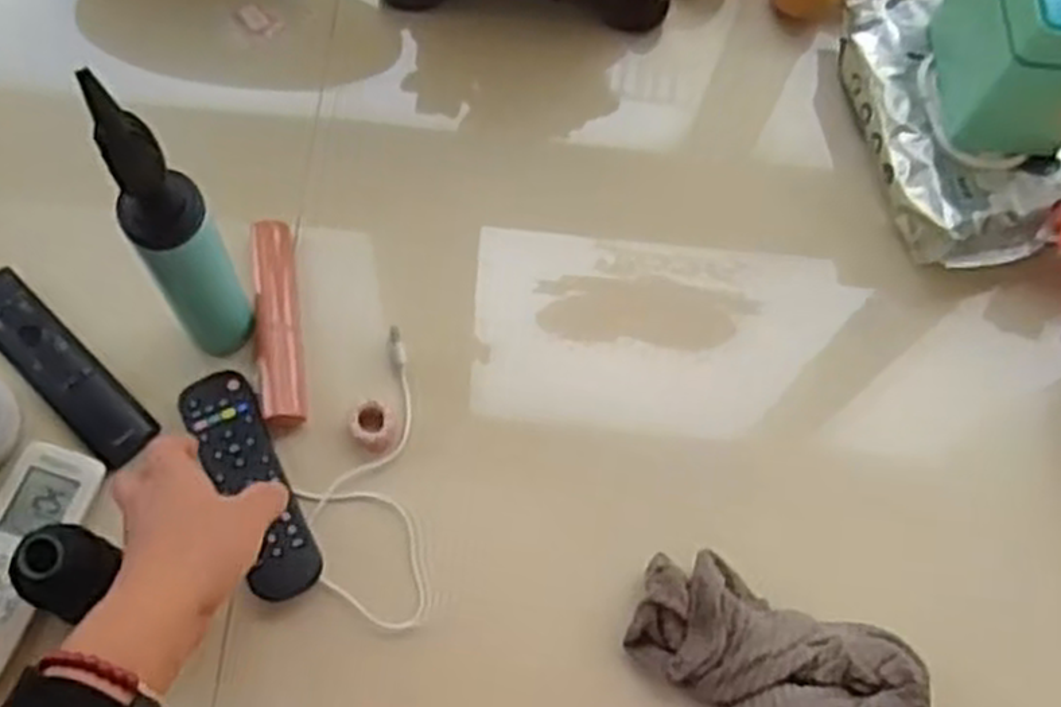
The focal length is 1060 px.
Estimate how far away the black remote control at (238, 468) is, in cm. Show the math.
Edges: (206, 375), (296, 598)
Actual size parallel to the image plane: about 14.8 cm
Size in the image = sqrt((296 - 206)^2 + (598 - 375)^2) = 240 px
Distance from the camera = focal length * actual size / size in the image = 1060 * 14.8 / 240 = 65.4 cm
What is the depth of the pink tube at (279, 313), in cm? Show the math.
Edges: (268, 219), (285, 432)
Actual size parallel to the image plane: about 14.1 cm
Size in the image = sqrt((285 - 268)^2 + (432 - 219)^2) = 214 px
Distance from the camera = focal length * actual size / size in the image = 1060 * 14.1 / 214 = 69.8 cm
